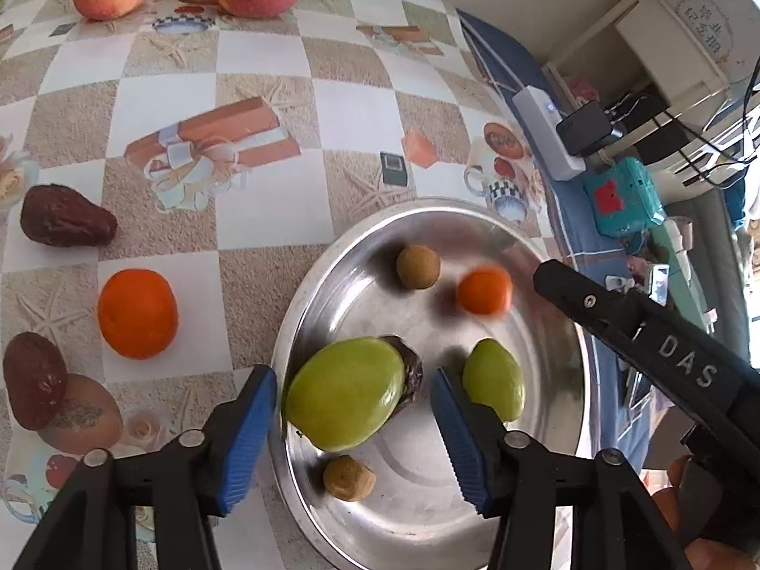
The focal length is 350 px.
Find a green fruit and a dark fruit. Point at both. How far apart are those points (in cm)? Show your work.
Green fruit: at (345, 400), depth: about 11.9 cm
Dark fruit: at (64, 226), depth: about 11.8 cm
Gap in the image plane: about 14.8 cm
Depth gap = 11.9 - 11.8 = 0.1 cm
Straight-line distance = sqrt(gap in the image plane^2 + depth gap^2) = sqrt(14.8^2 + 0.1^2) = 14.8 cm
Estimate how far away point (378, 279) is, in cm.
19.8
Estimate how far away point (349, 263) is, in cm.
16.9
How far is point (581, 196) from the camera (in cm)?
34.6
